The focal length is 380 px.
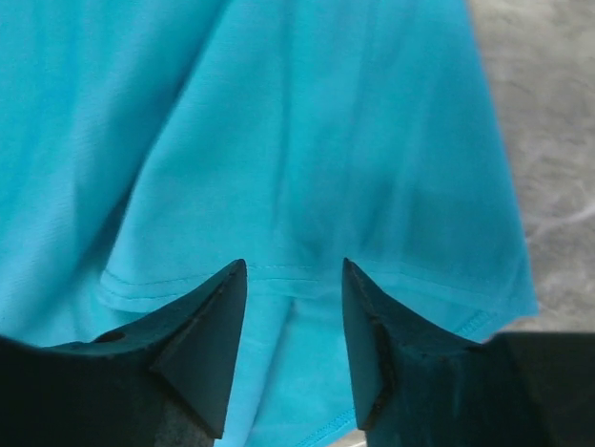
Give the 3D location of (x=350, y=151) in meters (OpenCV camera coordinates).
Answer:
(0.023, -0.031, 0.159)

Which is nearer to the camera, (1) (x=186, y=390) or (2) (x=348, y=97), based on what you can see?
(1) (x=186, y=390)

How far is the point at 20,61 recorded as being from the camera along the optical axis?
0.149 meters

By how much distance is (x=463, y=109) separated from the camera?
150 mm

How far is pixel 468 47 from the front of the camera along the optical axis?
0.139 metres

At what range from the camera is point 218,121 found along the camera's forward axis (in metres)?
0.152

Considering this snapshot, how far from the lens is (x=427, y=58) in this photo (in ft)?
0.463

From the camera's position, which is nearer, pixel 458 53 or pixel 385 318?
pixel 385 318

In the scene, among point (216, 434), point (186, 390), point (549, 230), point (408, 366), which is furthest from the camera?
point (549, 230)

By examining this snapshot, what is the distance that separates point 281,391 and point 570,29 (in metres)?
0.234

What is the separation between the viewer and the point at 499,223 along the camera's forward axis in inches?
6.81

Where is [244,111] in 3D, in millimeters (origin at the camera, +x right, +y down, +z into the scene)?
(-21, -45, 152)

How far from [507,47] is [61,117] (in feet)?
0.593

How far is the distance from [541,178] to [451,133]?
0.162 feet

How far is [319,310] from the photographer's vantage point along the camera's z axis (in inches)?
8.01

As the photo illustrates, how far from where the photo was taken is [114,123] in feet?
0.496

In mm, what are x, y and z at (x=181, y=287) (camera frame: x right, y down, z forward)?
(-56, 31, 182)

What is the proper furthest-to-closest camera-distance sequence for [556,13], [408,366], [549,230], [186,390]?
[549,230]
[556,13]
[186,390]
[408,366]

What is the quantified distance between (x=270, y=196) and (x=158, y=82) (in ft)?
0.212

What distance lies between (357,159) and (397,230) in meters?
0.041

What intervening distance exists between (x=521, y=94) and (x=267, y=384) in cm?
20.6

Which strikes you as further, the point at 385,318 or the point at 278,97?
the point at 278,97

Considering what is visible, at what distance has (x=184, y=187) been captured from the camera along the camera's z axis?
166 millimetres
